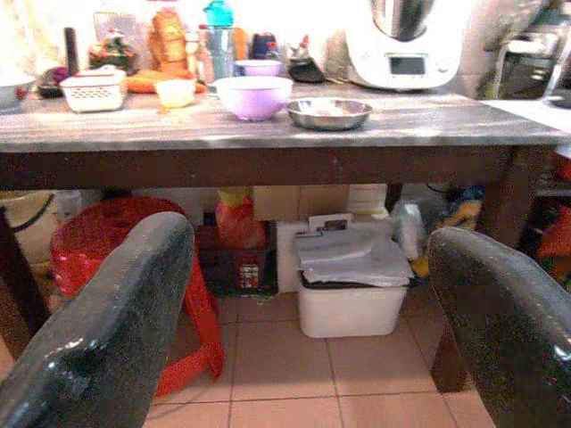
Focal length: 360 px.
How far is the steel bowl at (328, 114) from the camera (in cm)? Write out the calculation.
True size ≈ 12.8 cm
Opposite edges: (289, 114), (368, 114)
Size in the image = 368 − 289 = 79 px
Depth = focal length × true size / size in the image = 360 × 12.8 / 79 = 58.3 cm
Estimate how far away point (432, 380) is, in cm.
99.2
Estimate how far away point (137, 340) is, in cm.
6.6
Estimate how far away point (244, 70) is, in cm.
94.6
